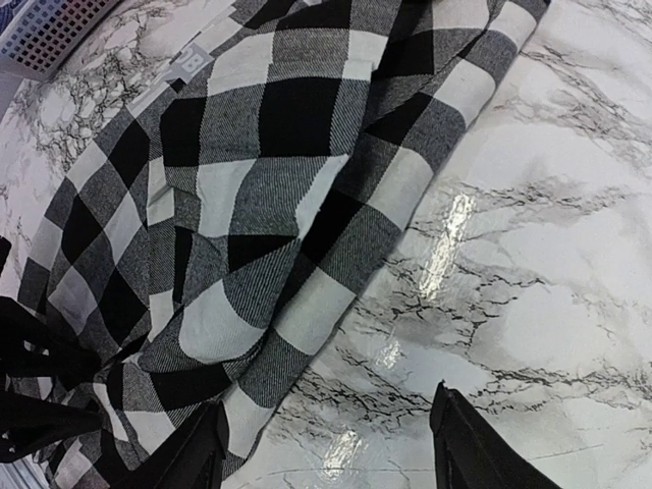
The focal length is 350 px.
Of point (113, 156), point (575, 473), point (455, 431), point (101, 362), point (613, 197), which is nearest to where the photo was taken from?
point (455, 431)

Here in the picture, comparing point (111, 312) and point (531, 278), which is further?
point (111, 312)

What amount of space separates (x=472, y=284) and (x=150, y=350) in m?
0.166

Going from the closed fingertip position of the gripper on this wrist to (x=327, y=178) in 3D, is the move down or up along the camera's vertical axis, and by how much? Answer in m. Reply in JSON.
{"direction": "up", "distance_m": 0.076}

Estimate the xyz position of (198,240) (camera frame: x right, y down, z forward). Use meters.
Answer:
(-0.060, 0.000, 0.169)

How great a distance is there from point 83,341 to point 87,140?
0.190m

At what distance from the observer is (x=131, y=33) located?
0.299 metres

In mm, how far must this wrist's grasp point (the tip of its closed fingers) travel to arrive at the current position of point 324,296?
70

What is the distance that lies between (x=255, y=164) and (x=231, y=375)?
0.319 ft

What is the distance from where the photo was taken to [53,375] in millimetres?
185

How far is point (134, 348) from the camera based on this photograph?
0.194 meters

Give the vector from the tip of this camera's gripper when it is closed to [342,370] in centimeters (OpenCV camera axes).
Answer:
(1.2, 1.4, 7.9)

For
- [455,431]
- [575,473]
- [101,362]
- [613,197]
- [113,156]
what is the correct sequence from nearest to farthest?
1. [455,431]
2. [575,473]
3. [613,197]
4. [101,362]
5. [113,156]

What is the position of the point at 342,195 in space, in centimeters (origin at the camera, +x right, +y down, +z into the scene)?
(1.2, -2.2, 16.7)

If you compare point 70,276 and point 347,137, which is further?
point 70,276

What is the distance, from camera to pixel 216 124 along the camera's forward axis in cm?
17.1

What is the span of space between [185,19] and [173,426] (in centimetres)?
33.3

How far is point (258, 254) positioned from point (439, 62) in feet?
0.464

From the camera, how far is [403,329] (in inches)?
6.64

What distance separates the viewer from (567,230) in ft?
0.505

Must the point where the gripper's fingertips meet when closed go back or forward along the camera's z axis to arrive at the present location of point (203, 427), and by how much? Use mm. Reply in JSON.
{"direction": "back", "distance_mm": 19}

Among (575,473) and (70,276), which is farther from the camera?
(70,276)

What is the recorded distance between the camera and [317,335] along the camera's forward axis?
16.0cm

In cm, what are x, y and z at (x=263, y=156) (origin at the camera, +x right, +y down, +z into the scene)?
(-2.5, -3.9, 15.6)

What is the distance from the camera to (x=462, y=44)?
16.9 cm

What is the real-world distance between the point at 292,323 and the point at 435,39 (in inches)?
6.94

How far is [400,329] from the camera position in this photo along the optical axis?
169 mm
